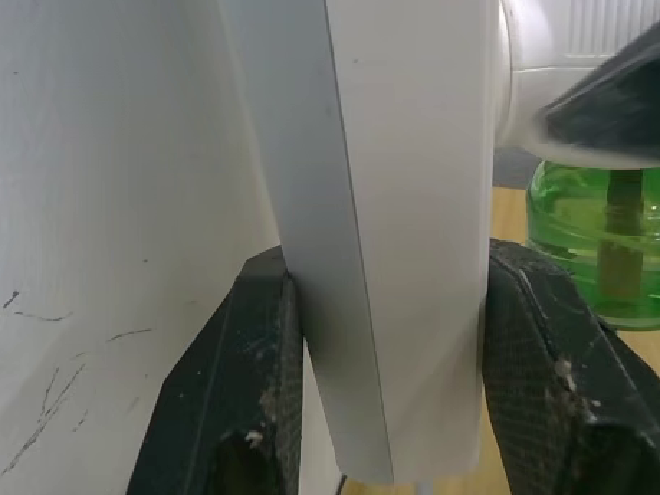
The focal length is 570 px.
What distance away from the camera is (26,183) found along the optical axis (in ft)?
0.282

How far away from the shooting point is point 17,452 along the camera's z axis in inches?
3.58

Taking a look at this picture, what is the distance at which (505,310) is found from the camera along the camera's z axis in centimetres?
7.7

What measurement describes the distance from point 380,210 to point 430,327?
0.067ft

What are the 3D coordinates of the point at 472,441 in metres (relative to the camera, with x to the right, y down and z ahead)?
(0.025, 0.034, 0.099)

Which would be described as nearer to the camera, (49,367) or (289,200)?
(289,200)

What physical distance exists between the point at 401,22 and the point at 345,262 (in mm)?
32

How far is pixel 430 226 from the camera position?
7.3 cm

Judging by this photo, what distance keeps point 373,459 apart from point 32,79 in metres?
0.085

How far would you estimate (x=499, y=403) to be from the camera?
79mm

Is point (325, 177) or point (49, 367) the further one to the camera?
point (49, 367)

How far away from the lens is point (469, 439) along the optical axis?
9.8 centimetres

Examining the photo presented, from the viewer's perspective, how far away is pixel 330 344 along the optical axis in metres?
0.087

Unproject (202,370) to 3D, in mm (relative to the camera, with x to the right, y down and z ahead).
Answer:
(-15, 14, 67)

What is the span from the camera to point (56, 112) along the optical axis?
8.9 centimetres

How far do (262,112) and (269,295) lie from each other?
2.5 cm

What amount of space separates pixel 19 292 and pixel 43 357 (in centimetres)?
1.2

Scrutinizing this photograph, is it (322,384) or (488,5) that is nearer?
(488,5)

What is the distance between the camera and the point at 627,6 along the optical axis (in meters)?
0.088

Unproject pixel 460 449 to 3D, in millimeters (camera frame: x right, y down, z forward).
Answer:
(23, 35, 100)
